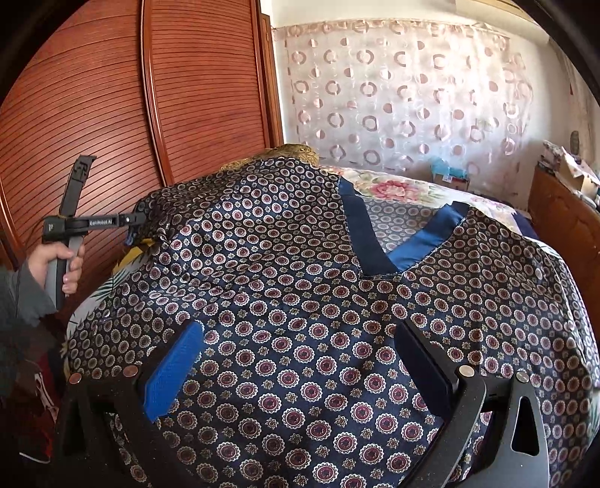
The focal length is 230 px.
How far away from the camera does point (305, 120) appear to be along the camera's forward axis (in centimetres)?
188.5

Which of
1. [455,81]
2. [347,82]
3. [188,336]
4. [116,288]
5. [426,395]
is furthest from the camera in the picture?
[347,82]

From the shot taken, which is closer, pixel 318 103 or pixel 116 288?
pixel 116 288

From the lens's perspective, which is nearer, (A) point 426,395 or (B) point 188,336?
(A) point 426,395

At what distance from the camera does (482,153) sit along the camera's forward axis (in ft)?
4.13

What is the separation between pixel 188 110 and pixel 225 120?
178 mm

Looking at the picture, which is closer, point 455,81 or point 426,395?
point 426,395

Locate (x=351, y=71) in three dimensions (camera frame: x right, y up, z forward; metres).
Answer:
(0.402, 1.444, 1.454)

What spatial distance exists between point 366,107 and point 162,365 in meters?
2.00

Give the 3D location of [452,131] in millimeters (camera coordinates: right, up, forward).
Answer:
(1109, 895, 1320)

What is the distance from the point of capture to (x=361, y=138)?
1737 mm

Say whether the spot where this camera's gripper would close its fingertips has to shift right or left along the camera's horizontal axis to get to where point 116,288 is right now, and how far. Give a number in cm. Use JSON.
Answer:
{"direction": "left", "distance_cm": 19.5}

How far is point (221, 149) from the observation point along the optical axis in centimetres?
81.2

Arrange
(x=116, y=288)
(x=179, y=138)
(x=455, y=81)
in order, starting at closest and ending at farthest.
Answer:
1. (x=116, y=288)
2. (x=179, y=138)
3. (x=455, y=81)

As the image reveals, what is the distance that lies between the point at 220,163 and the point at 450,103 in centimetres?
161.1

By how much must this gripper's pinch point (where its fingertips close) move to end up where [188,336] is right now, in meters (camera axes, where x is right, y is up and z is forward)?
(-0.049, 0.002, -0.039)

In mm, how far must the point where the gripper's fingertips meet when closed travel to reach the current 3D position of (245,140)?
946

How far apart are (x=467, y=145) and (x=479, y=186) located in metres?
0.32

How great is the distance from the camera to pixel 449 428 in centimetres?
3.8

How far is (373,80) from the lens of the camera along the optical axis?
1418 mm

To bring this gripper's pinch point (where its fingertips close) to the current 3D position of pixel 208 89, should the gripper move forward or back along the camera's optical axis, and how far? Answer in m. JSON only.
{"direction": "forward", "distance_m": 0.529}

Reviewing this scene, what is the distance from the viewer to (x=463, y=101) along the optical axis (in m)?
1.14

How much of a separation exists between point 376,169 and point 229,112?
1373 millimetres

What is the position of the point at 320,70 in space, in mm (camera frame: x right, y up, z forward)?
(164, 1525, 1556)

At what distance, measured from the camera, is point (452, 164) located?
144.6cm

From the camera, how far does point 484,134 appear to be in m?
1.18

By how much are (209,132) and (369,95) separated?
140.4 centimetres
